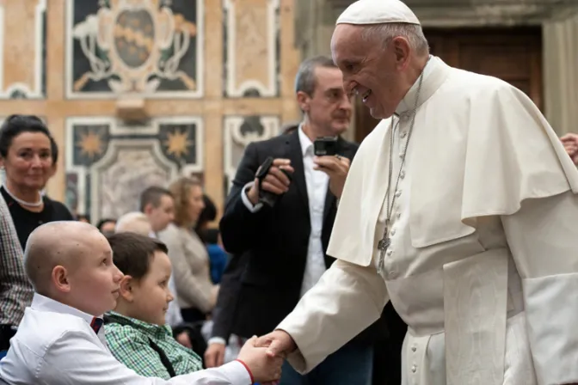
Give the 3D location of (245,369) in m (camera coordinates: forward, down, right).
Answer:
(2.86, 0.50, -0.12)

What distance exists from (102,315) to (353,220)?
81 centimetres

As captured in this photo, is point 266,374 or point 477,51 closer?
point 266,374

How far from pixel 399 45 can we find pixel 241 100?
6367 mm

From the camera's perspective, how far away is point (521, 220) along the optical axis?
2.57 metres

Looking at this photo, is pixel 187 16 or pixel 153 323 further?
pixel 187 16

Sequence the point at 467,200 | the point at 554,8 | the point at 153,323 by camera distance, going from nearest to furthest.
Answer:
the point at 467,200 → the point at 153,323 → the point at 554,8

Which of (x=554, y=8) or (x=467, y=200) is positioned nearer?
(x=467, y=200)

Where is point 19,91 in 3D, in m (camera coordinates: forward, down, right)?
(9.18, -0.91, -2.42)

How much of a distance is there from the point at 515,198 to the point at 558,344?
0.38 metres

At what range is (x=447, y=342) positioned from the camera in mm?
2660

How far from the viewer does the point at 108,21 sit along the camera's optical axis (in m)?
9.24

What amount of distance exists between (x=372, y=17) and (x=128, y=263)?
3.81 feet

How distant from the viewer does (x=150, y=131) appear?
916 cm

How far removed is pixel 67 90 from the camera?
921cm

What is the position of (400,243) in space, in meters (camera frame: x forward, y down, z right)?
(2.81, 0.14, 0.31)

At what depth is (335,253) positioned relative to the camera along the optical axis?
3105 mm

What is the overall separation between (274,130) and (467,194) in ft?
21.5

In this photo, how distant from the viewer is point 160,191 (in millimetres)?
6527

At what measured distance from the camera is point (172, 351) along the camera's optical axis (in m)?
3.28

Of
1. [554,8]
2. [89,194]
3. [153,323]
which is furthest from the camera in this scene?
[89,194]

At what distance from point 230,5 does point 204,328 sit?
453 cm

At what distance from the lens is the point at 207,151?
9.14 meters
